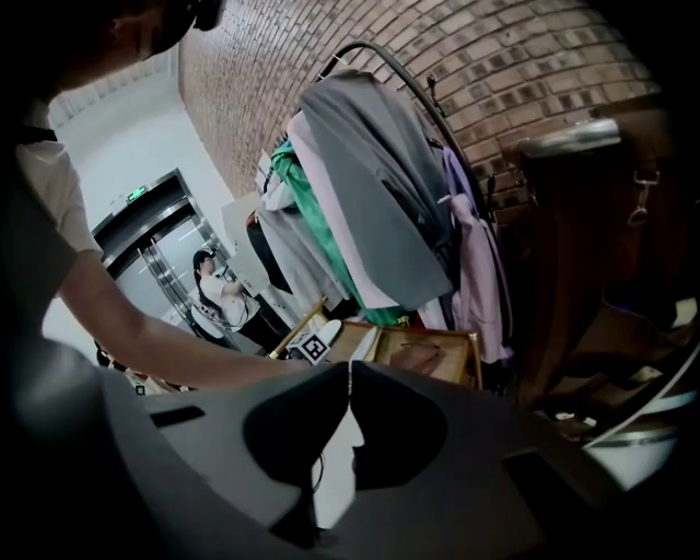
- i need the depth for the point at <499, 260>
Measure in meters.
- 0.312 meters
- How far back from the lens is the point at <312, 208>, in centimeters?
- 41.4 centimeters
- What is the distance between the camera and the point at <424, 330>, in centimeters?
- 47.5 centimeters
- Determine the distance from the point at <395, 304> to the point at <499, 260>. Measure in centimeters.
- 28.0 centimeters
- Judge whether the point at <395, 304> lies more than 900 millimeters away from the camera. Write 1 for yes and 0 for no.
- 0
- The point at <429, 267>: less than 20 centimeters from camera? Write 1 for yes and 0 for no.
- 0
